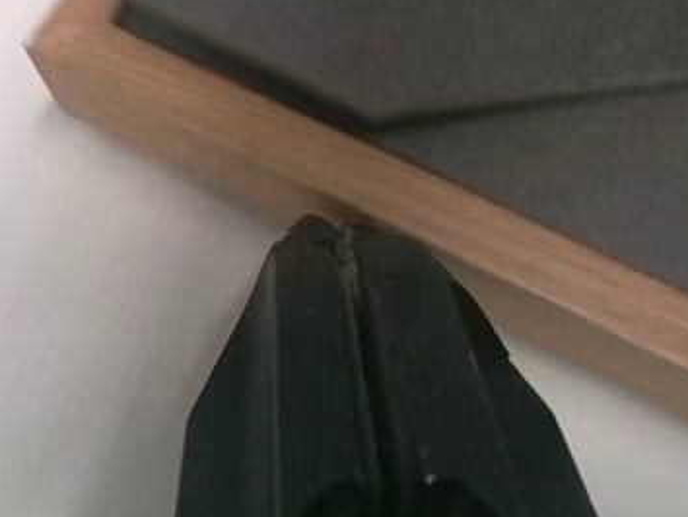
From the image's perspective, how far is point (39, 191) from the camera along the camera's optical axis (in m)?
0.13

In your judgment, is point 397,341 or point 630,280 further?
point 630,280

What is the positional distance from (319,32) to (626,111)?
42mm

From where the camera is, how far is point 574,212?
98 mm

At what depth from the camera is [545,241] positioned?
97mm

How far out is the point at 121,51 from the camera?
4.02 inches

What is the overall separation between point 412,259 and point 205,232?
0.186 feet

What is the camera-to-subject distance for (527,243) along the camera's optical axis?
9.6 centimetres

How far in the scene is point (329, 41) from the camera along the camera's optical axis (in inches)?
3.93

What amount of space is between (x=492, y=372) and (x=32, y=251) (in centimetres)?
8.7

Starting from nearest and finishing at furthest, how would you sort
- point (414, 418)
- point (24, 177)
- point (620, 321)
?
point (414, 418), point (620, 321), point (24, 177)

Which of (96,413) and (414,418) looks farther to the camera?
(96,413)

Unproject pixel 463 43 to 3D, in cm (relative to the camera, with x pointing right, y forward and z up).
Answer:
(1.6, 10.1, 2.9)

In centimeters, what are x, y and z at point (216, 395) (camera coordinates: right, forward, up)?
(-1.1, 6.8, -1.2)

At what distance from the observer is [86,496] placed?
0.12 metres

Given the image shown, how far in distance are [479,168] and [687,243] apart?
27 mm

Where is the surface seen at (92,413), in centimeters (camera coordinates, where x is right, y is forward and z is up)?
(-4.0, 11.9, -2.4)

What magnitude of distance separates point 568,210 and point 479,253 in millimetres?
13

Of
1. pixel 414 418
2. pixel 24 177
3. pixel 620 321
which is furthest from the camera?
pixel 24 177

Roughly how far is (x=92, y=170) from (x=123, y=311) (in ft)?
0.09

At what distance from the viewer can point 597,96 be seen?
10.3 cm

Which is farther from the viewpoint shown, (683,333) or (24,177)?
(24,177)

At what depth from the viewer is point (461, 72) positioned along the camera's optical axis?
0.10m
